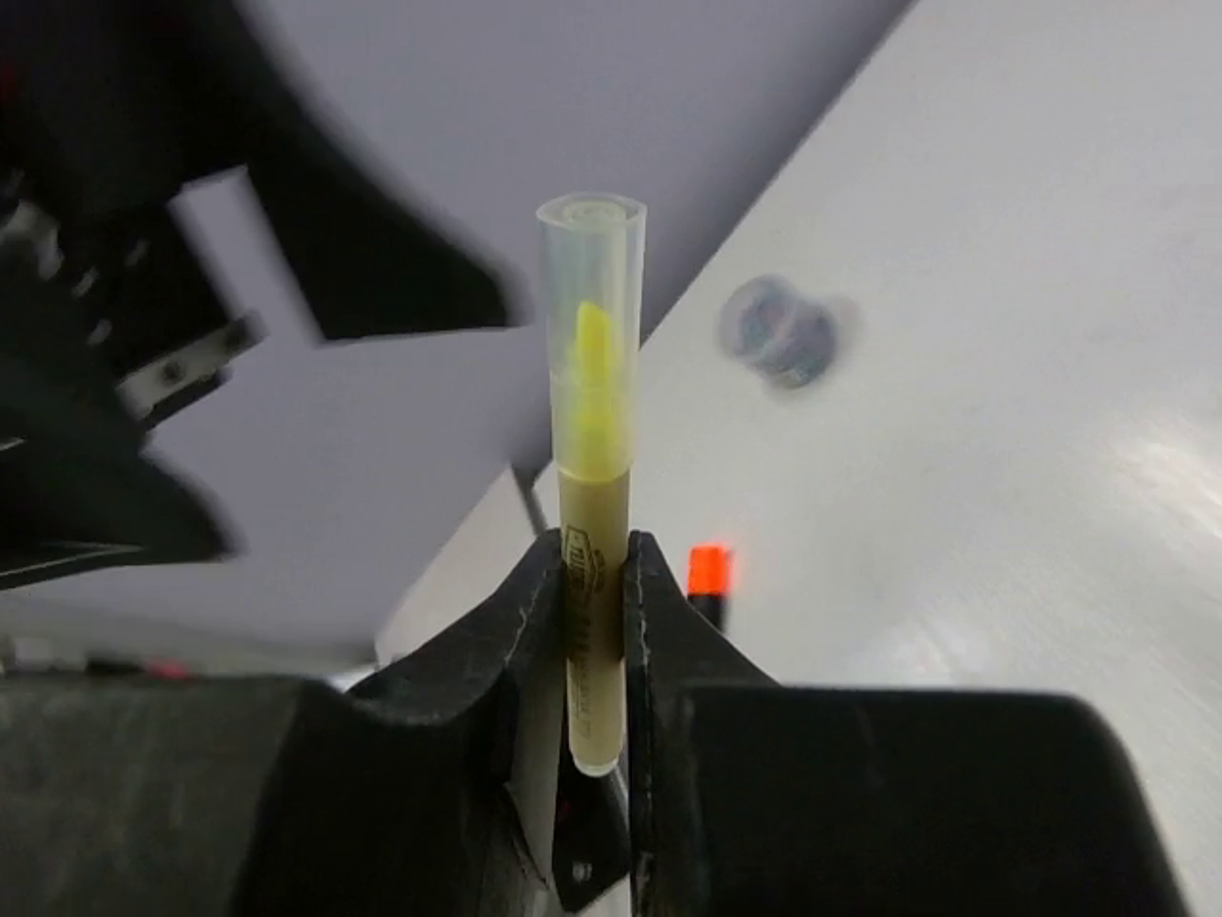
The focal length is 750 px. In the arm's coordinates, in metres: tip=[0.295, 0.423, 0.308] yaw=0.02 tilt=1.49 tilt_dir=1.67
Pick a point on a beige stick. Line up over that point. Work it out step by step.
Beige stick: pixel (594, 480)
Where the gripper would land: (1088, 758)
Gap right in the image ≈ 0.026 m (measured in the arm's xy plane; from this camera angle, the point appears left of the landing spot)
Gap up in the image ≈ -0.006 m (measured in the arm's xy plane; from this camera angle, the point appears above the landing spot)
Image right, in the arm's axes = (cos(yaw), sin(yaw)) = (cos(0.02), sin(0.02)) = (1.000, 0.020)
Image up, in the arm's axes = (-sin(yaw), cos(yaw)) = (-0.020, 1.000)
Move = gap right * image right + gap up * image up = 0.026 * (1.000, 0.020) + (-0.006) * (-0.020, 1.000) = (0.026, -0.005) m
Goal = tip + move = (0.295, 0.423) + (0.026, -0.005) = (0.321, 0.418) m
Length of the move = sqrt(0.026^2 + (-0.005)^2) = 0.026 m
Already lined up (within 0.02 m)? 0.026 >= 0.02, so no
